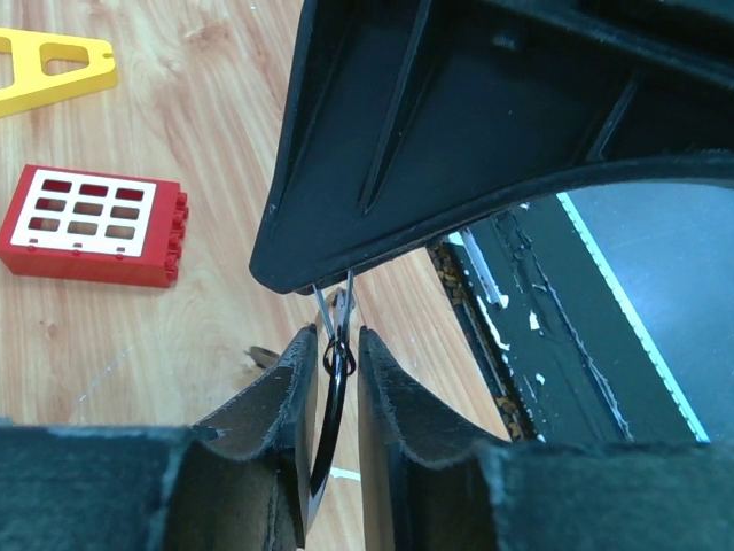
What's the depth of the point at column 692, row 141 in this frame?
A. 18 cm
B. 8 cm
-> B.
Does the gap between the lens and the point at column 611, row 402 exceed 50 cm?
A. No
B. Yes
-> A.
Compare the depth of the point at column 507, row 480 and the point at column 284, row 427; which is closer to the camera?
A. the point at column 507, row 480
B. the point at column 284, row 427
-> A.
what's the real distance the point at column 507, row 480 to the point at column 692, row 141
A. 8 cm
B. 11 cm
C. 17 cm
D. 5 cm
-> A.
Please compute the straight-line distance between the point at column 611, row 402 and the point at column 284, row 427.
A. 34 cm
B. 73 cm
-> A.
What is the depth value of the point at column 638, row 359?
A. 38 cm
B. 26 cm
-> A.
